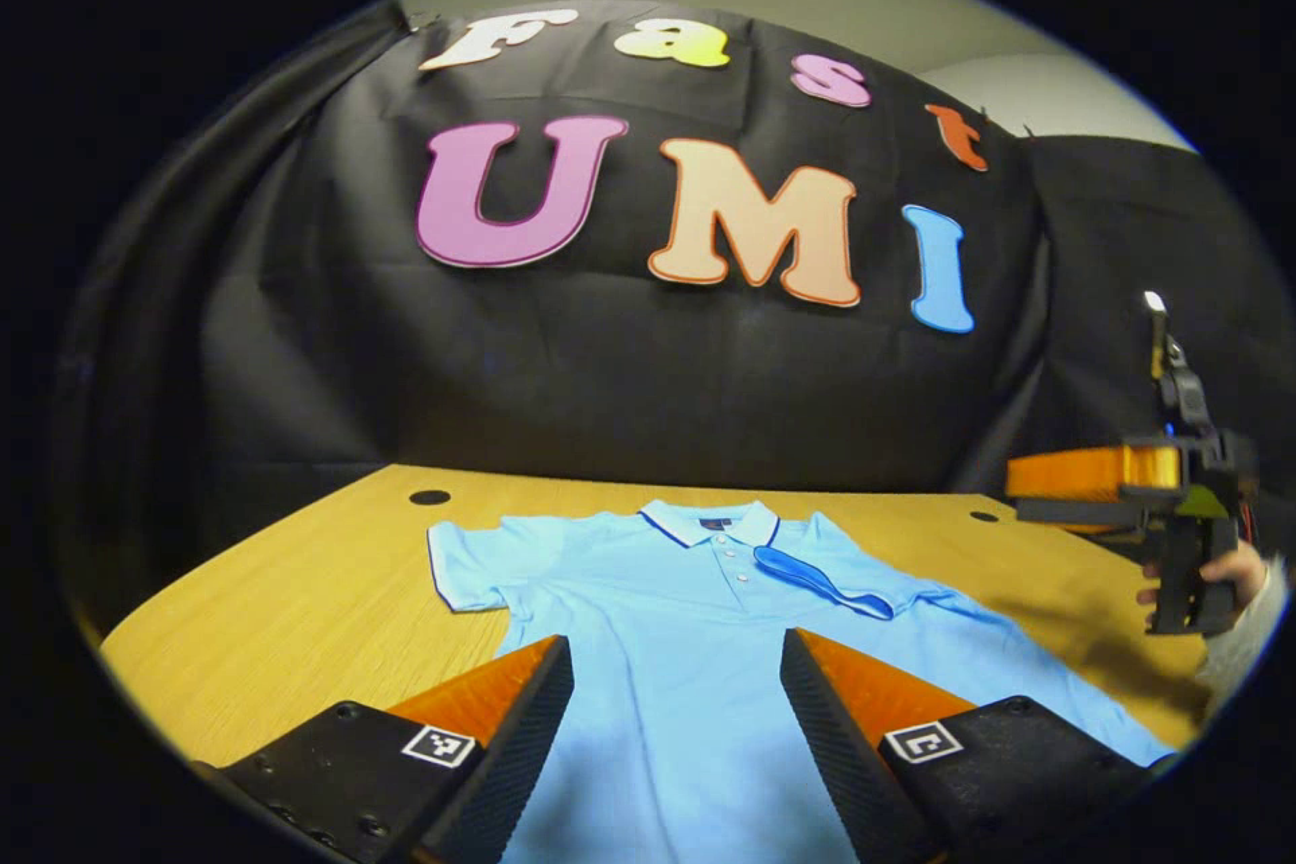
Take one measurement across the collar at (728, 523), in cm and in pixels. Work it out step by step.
Physical size: about 13.7 cm
Opposite edges: (650, 523), (778, 524)
Size in pixels = sqrt((778 - 650)^2 + (524 - 523)^2) = 128 px
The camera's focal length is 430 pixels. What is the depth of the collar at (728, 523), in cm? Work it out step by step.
Distance = focal length * physical size / size in pixels = 430 * 13.7 / 128 = 46.0 cm
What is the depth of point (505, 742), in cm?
7.2
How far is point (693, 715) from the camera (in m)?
0.19
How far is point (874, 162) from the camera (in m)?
0.53
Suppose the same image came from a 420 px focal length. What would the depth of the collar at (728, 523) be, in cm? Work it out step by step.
Distance = focal length * physical size / size in pixels = 420 * 13.7 / 128 = 45.0 cm
